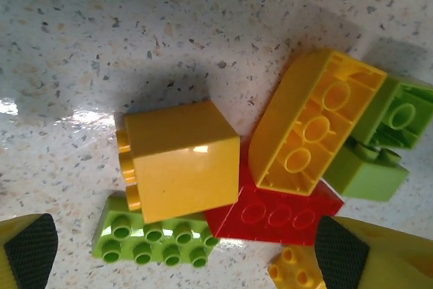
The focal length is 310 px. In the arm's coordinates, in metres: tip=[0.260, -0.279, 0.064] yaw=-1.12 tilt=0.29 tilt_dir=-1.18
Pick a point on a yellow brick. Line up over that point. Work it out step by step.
Yellow brick: pixel (180, 159)
Going straight down, the gripper lands at: (169, 187)
Gap right in the picture ≈ 0.004 m
Gap up in the picture ≈ 0.011 m
Picture right, in the arm's axes = (cos(yaw), sin(yaw)) = (cos(-1.12), sin(-1.12)) = (0.436, -0.900)
Picture up, in the arm's axes = (-sin(yaw), cos(yaw)) = (0.900, 0.436)
Move = gap right × picture right + gap up × picture up = 0.004 × (0.436, -0.900) + 0.011 × (0.900, 0.436) = (0.012, 0.001) m
Target = tip + move = (0.260, -0.279) + (0.012, 0.001) = (0.272, -0.278) m
Length of the move = √(0.012² + 0.001²) = 0.012 m
Already lined up (within 0.02 m)? 0.012 < 0.02, so yes
